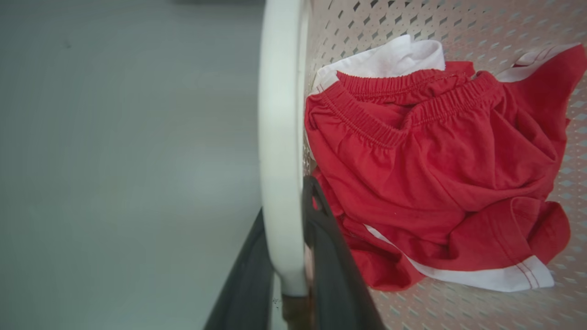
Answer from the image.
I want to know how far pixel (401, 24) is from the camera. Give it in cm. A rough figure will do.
About 17 cm.

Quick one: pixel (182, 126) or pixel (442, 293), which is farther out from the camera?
Pixel (182, 126).

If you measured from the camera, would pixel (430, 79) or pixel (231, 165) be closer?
Pixel (430, 79).

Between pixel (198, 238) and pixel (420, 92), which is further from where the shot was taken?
Pixel (198, 238).

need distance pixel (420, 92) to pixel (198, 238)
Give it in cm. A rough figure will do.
About 24 cm.

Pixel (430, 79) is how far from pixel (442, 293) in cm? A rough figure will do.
About 17 cm.

